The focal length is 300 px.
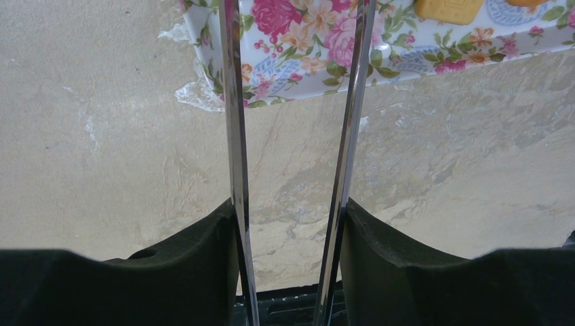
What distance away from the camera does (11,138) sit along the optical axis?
0.20m

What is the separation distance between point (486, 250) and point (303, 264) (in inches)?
8.39

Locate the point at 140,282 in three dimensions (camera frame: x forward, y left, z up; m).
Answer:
(0.047, 0.025, -0.019)

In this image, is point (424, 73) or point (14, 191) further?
point (14, 191)

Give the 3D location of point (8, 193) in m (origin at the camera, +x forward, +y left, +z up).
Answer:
(0.224, 0.219, -0.020)

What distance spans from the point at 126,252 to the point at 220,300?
0.759 feet

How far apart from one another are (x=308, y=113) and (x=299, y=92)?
2.7cm

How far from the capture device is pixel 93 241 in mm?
265

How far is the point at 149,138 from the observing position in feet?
0.68

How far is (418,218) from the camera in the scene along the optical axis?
0.943 ft

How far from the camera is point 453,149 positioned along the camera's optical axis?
0.24m

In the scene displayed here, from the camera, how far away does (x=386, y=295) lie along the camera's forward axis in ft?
0.22

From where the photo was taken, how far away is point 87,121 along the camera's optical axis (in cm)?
19.5

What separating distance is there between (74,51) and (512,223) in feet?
1.33

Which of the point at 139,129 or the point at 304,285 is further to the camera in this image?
the point at 304,285

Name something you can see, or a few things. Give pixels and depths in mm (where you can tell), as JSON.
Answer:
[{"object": "floral tray", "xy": [420, 41], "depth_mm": 180}, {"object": "yellow cookie", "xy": [449, 9]}]

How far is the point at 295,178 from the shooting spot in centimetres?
24.1

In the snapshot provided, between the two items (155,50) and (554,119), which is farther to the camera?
(554,119)
